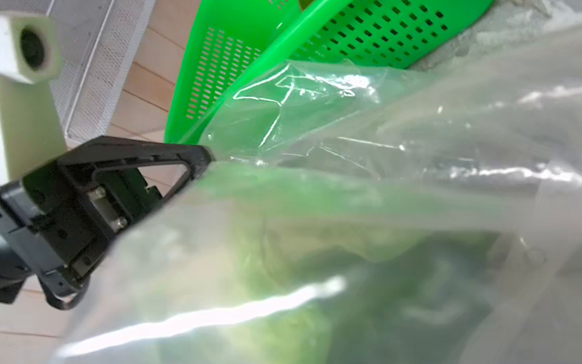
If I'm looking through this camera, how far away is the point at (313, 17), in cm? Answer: The distance from the camera to the point at (313, 17) is 21cm.
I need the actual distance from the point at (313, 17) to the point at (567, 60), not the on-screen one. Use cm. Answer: Straight-line distance, the point at (313, 17) to the point at (567, 60): 14cm.
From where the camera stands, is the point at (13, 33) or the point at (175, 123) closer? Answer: Of the point at (13, 33) and the point at (175, 123), the one in front from the camera's view is the point at (13, 33).
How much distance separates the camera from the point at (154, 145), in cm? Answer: The camera sees the point at (154, 145) at a depth of 24cm.
